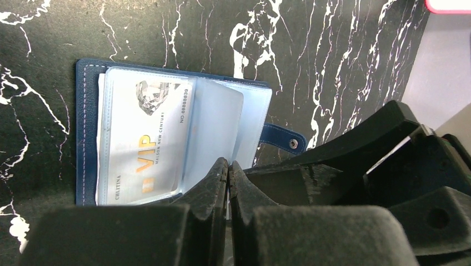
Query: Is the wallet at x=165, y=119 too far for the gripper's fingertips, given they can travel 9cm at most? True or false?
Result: False.
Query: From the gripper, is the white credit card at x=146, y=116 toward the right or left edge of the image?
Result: Left.
